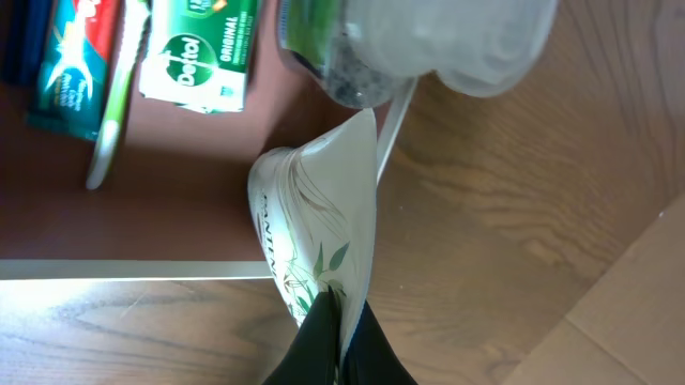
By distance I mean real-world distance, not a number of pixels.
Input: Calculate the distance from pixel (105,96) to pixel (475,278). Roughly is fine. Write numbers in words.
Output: four hundred thirty-eight millimetres
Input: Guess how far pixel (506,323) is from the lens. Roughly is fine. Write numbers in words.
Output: five hundred fifty-one millimetres
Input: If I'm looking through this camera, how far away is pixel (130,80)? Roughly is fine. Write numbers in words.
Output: two hundred millimetres
